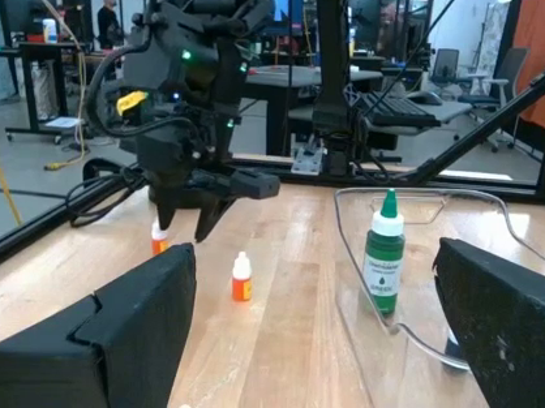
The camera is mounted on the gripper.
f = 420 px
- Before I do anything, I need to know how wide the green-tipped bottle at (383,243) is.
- 3.5 centimeters
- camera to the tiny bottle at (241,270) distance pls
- 43.1 centimeters
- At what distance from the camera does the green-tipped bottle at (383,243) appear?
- 38.9 centimeters
